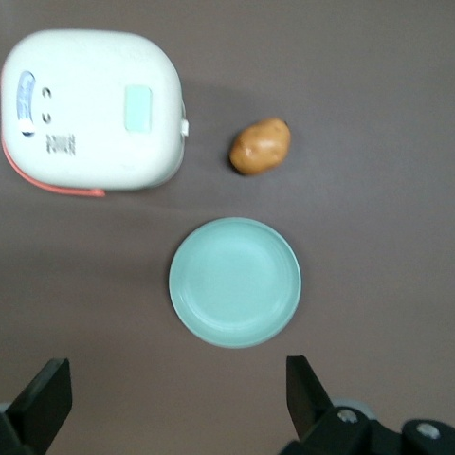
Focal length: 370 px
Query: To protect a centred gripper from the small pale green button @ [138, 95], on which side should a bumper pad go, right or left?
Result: Left.
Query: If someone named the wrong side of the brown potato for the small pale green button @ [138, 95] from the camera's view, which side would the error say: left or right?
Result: Right.
